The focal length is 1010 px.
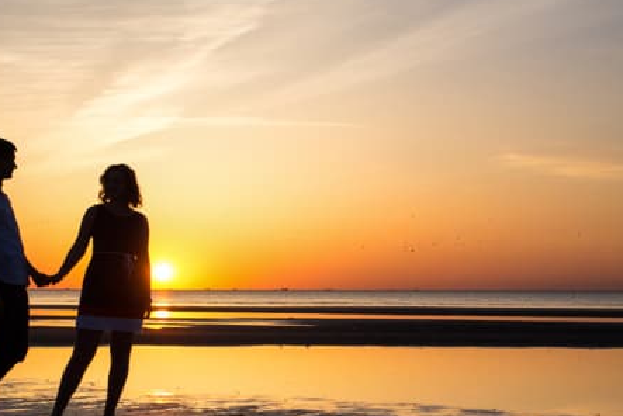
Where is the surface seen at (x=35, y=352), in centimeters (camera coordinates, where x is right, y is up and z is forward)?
(-571, -299, 2058)

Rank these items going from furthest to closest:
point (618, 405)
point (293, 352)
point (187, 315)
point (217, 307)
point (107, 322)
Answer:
point (217, 307) > point (187, 315) > point (293, 352) > point (618, 405) > point (107, 322)

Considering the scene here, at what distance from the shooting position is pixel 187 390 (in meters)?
13.0

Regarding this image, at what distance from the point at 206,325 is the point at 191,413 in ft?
86.5

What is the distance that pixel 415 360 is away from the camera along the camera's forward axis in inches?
757

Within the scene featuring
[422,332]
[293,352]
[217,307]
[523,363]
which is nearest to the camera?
[523,363]

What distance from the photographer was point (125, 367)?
981cm

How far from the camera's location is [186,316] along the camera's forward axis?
4772cm

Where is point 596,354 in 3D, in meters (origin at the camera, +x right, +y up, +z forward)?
(5.89, -3.05, 20.90)

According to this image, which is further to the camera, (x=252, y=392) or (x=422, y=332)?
(x=422, y=332)

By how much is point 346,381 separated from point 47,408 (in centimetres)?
531

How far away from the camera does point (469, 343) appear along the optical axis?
81.6 feet

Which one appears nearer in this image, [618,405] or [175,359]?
[618,405]

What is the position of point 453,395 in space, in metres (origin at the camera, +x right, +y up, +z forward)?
(1.78, -2.37, 12.64)

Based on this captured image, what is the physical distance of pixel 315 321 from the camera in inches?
1676

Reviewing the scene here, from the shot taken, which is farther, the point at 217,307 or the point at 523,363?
the point at 217,307

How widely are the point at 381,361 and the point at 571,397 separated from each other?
21.6 ft

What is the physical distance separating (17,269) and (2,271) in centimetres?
17

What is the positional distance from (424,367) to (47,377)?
257 inches

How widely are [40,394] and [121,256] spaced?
3.23 m

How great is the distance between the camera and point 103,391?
12.4 metres

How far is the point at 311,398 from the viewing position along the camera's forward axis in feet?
40.1

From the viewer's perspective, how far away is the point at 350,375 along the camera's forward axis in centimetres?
1571
